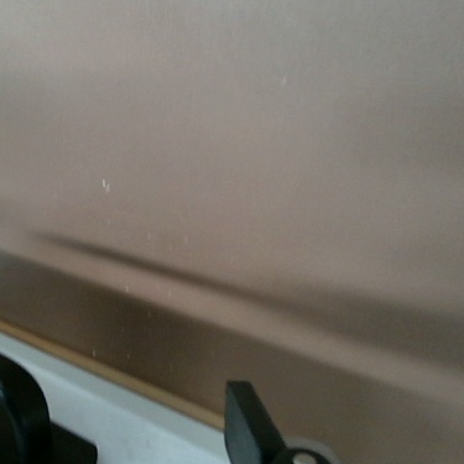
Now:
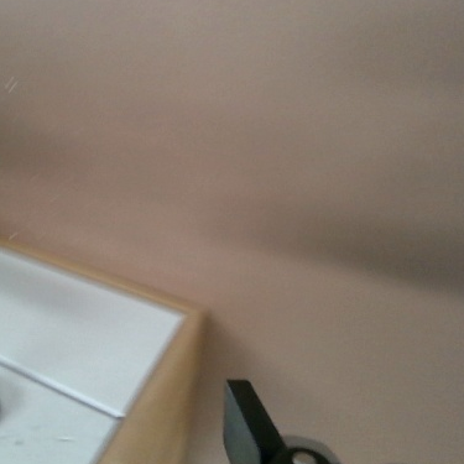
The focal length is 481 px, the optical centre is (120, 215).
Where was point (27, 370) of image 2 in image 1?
out of view
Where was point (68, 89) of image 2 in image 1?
[174, 195]
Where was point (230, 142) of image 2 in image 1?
[386, 265]
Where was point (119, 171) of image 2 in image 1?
[232, 290]
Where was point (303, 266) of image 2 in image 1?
out of view
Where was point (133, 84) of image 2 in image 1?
[256, 192]
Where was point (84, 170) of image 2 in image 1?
[187, 286]
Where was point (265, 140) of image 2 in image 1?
[436, 265]
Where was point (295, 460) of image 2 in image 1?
on the gripper
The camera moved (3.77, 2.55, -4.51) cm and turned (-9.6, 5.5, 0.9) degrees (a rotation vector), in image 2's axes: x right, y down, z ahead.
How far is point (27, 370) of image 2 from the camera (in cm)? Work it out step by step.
Match in image 1: out of view, so can't triangulate
Estimated depth ≈ 29.1 cm
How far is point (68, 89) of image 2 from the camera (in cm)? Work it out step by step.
Match in image 1: (174, 195)
Lens distortion: small
Corrected for the turn = (174, 195) rotated by (9.6, -5.5, -0.9) degrees = (127, 113)
Shift in x = 127 - 68 = 59 px
Pixels from centre = 127 - 120 = 7 px
Depth = (focal length × move right - pixels from centre × move ahead) / shift = (481 × 3.77 - 7 × (-4.51)) / 59 = (1813.37 - (-31.57)) / 59 = 1844.94 / 59 = 31.3 cm
